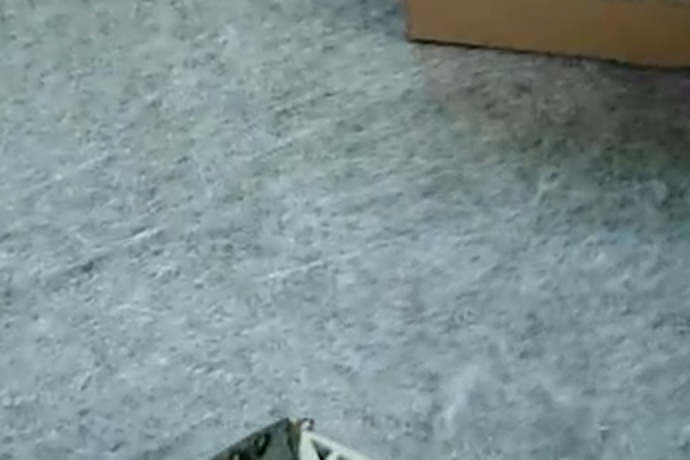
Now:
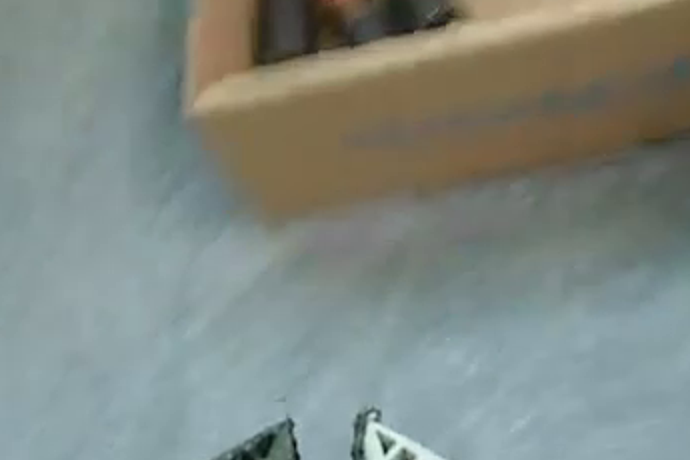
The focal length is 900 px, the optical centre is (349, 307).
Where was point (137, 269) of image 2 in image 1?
[250, 45]
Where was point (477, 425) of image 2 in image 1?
[606, 348]
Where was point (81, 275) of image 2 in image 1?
[182, 31]
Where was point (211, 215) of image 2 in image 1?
[354, 11]
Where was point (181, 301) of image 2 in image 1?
[293, 98]
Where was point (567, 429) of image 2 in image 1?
out of view
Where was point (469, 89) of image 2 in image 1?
out of view
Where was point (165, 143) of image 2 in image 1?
out of view
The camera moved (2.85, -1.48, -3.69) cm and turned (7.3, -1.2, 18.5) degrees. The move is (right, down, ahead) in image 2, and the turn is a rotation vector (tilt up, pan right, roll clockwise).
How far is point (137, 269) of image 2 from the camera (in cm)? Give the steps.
Match in image 1: (250, 45)
Lens distortion: small
Corrected for the turn = (250, 45) rotated by (-7.3, 1.2, -18.5) degrees = (213, 204)
Parallax in x = 213 - 137 = 76 px
Pixels from centre = 213 - 349 = -136 px
Depth = (focal length * move right - pixels from centre * move ahead) / parallax = (900 * 2.85 - (-136) * (-3.69)) / 76 = (2565 - 501.84) / 76 = 2063.16 / 76 = 27.1 cm
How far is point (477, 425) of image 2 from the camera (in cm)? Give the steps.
Match in image 1: (606, 348)
Lens distortion: small
Corrected for the turn = (606, 348) rotated by (-7.3, 1.2, -18.5) degrees = (647, 374)
Parallax in x = 647 - 477 = 170 px
Pixels from centre = 647 - 349 = 298 px
Depth = (focal length * move right - pixels from centre * move ahead) / parallax = (900 * 2.85 - 298 * (-3.69)) / 170 = (2565 - (-1099.62)) / 170 = 3664.62 / 170 = 21.6 cm
